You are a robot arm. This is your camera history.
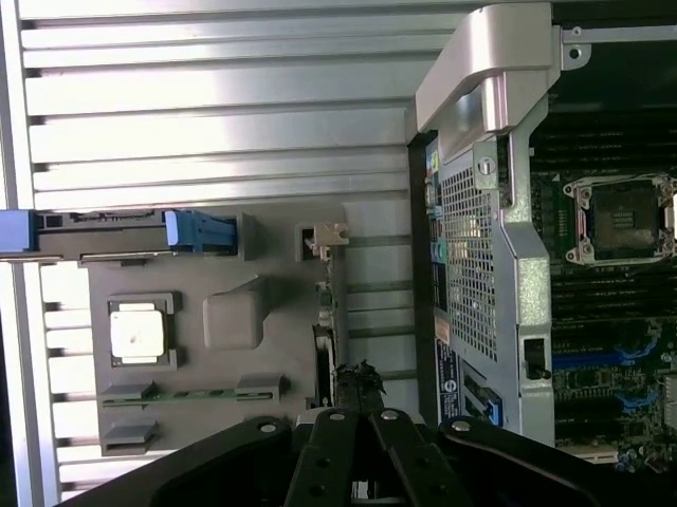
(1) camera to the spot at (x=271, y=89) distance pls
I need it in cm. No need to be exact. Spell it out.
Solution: thirty-six centimetres
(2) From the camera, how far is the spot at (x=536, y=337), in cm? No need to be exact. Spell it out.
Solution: twenty centimetres
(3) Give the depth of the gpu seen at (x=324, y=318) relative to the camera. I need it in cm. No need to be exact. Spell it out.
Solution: twenty-nine centimetres
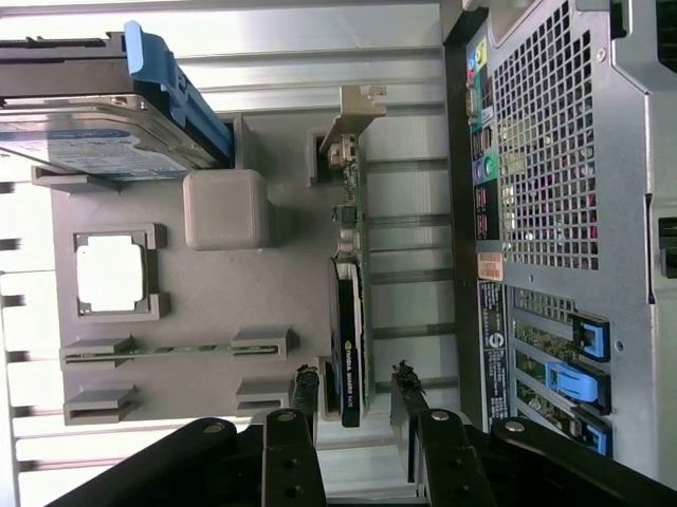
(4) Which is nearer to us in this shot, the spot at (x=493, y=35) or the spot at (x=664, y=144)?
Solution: the spot at (x=664, y=144)
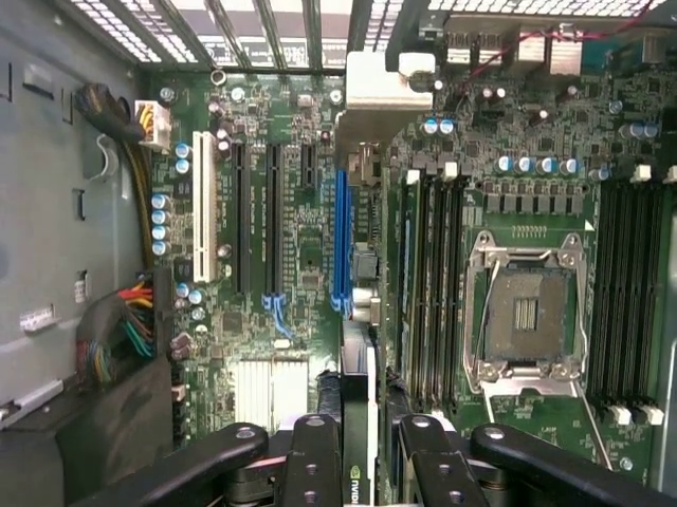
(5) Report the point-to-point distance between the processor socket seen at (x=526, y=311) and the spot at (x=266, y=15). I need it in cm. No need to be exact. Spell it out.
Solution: twenty-two centimetres
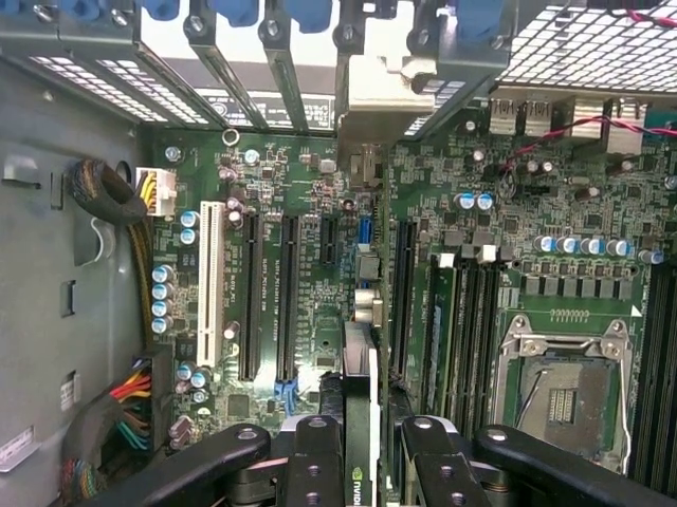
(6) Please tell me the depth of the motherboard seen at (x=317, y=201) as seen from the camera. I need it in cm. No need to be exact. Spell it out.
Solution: twenty-two centimetres
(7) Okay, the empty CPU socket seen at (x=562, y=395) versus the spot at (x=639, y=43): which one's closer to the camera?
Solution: the spot at (x=639, y=43)
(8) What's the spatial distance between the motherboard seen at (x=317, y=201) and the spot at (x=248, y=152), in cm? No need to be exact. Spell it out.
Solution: four centimetres
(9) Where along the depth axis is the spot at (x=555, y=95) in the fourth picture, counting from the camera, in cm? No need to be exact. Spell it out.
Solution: nineteen centimetres
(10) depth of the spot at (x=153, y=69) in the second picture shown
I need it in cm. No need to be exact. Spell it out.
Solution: thirteen centimetres
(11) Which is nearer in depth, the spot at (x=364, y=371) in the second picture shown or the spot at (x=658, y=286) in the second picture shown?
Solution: the spot at (x=658, y=286) in the second picture shown
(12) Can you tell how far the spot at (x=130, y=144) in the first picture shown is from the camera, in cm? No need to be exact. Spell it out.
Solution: thirty-six centimetres
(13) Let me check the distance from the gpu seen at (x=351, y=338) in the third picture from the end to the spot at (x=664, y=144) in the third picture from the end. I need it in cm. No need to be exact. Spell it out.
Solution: fifteen centimetres
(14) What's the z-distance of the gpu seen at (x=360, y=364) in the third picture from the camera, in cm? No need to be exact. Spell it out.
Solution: fourteen centimetres
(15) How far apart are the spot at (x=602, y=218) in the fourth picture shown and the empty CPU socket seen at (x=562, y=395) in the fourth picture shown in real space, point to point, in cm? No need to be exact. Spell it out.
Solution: ten centimetres
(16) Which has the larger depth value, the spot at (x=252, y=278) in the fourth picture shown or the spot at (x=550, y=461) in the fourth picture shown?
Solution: the spot at (x=252, y=278) in the fourth picture shown
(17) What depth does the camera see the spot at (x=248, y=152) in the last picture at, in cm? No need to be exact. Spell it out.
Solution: twenty-two centimetres
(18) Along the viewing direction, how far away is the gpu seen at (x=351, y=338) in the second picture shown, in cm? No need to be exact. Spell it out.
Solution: twenty-two centimetres
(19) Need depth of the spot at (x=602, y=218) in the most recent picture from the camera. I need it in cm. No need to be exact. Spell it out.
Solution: twenty-three centimetres
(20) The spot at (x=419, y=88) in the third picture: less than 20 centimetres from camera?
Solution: yep
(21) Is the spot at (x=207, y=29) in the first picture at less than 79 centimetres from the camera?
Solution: yep
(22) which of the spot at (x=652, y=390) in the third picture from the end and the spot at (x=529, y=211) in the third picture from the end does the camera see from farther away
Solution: the spot at (x=529, y=211) in the third picture from the end
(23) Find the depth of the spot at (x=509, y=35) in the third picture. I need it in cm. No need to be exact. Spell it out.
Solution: twenty-three centimetres
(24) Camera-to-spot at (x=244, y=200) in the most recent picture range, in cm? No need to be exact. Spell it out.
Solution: twenty-two centimetres
